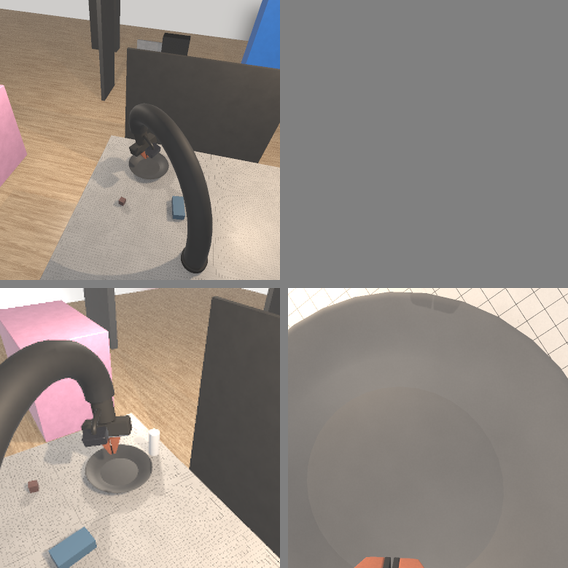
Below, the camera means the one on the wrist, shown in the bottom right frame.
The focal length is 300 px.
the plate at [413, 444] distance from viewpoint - 158 millimetres
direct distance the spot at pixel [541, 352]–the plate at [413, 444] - 74 millimetres
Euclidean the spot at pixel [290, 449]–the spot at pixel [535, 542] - 134 millimetres
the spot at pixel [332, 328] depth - 143 millimetres
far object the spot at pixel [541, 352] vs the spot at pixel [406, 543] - The spot at pixel [406, 543]
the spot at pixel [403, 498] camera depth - 162 millimetres
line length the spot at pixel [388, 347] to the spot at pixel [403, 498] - 78 millimetres
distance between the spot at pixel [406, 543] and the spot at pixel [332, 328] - 116 millimetres
